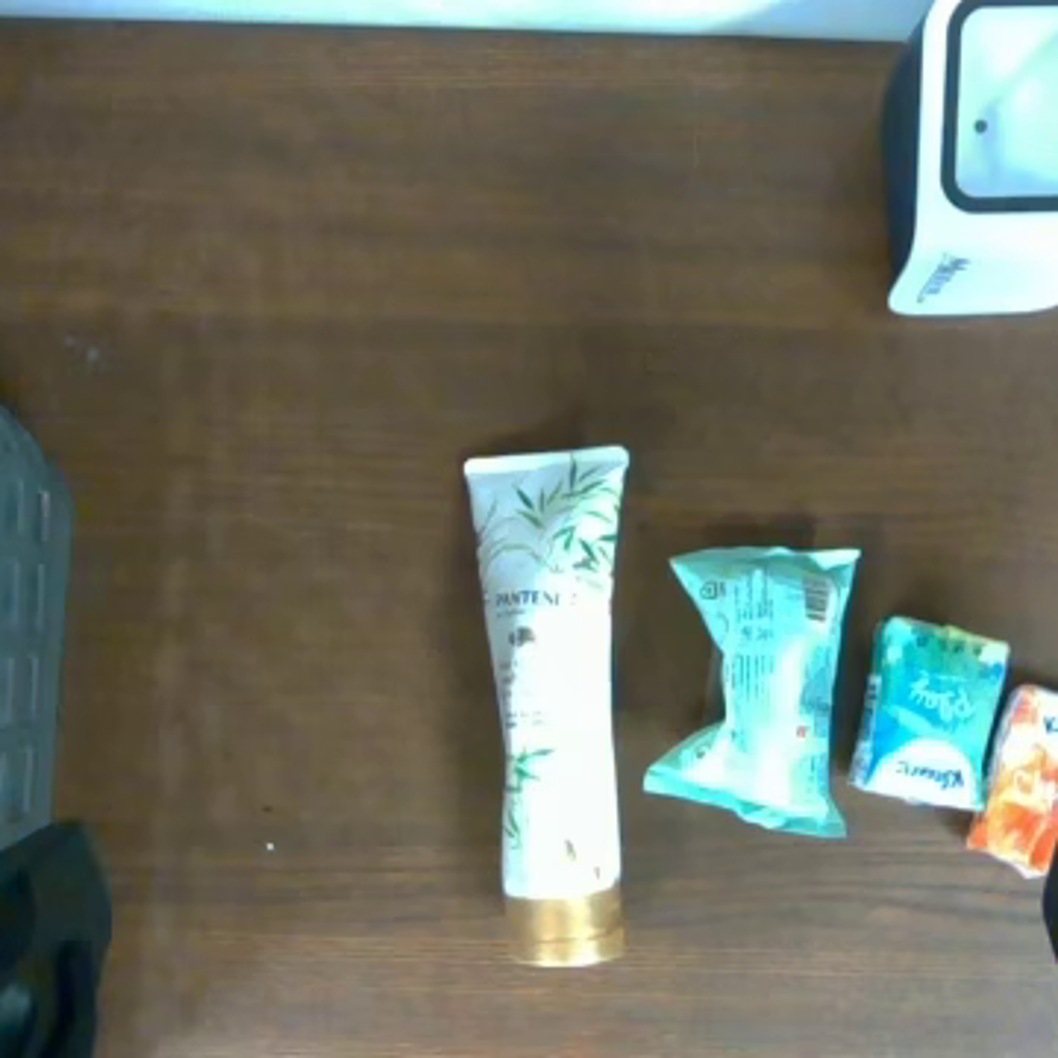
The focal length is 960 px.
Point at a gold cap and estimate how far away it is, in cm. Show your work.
Pixel: (565, 930)
Endpoints: (510, 934), (625, 925)
Size in pixels = √((625 − 510)² + (934 − 925)²) = 115 px
Real size ≈ 4.6 cm
Depth = focal length × real size ÷ size in pixels = 960 × 4.6 ÷ 115 = 38.4 cm
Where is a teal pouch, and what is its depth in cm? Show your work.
Pixel: (747, 765)
Endpoints: (744, 817), (758, 550)
Size in pixels = √((758 − 744)² + (817 − 550)²) = 267 px
Real size ≈ 11.1 cm
Depth = focal length × real size ÷ size in pixels = 960 × 11.1 ÷ 267 = 39.9 cm
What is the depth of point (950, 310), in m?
0.45
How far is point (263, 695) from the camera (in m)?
0.43
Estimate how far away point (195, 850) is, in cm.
42.1
